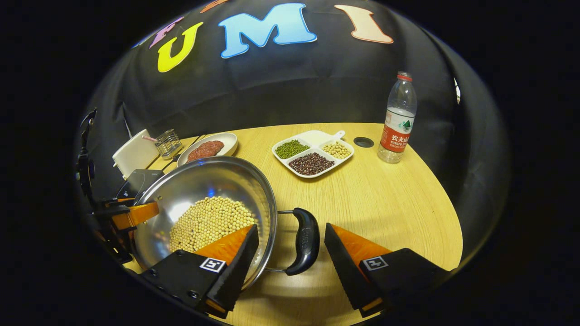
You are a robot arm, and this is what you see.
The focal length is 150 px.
In camera coordinates, the spot at pixel (303, 94) has a depth of 0.451 m.
In camera coordinates, the spot at pixel (327, 64) has a depth of 0.360 m.
In camera coordinates, the spot at pixel (191, 157) has a depth of 0.377 m.
In camera coordinates, the spot at pixel (215, 144) has a depth of 0.418 m.
In camera coordinates, the spot at pixel (199, 181) has a depth of 0.245 m.
In camera coordinates, the spot at pixel (317, 59) has a depth of 0.352 m.
